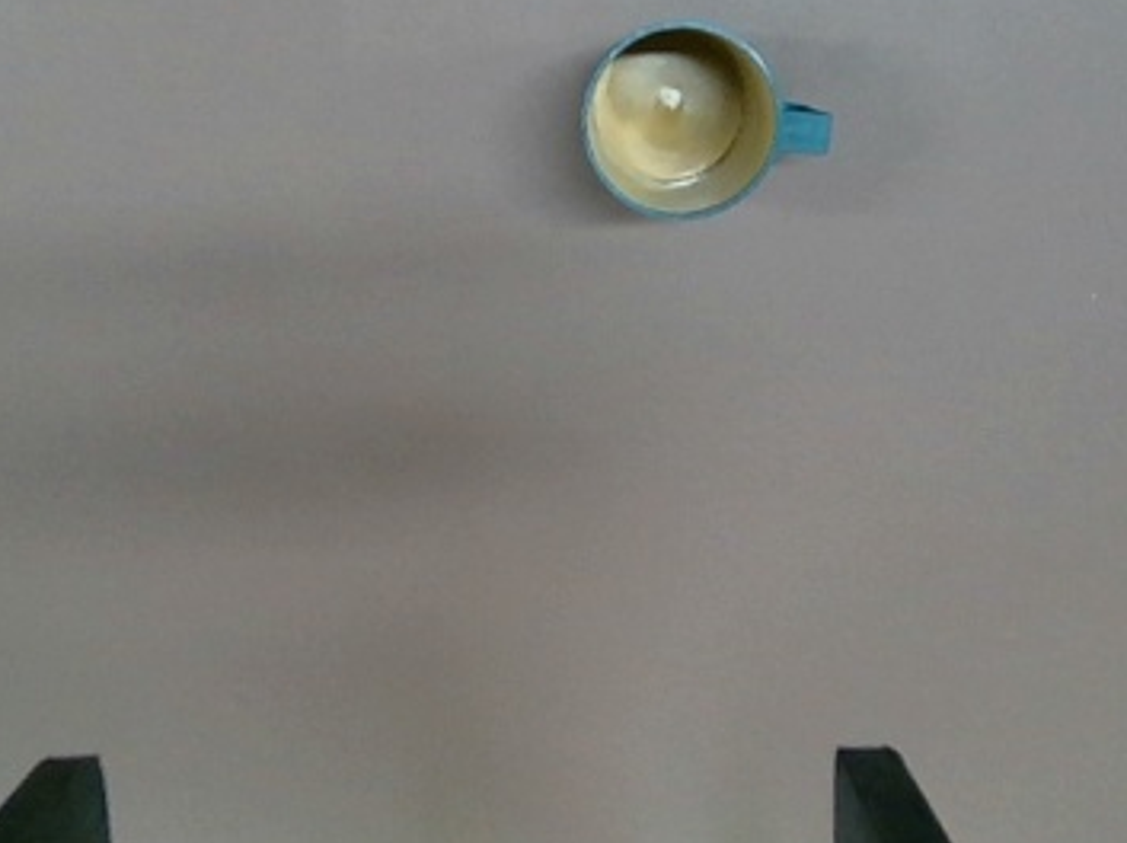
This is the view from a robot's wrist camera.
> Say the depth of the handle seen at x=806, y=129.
0.535m
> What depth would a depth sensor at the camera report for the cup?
0.601m
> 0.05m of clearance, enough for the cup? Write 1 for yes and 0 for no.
0
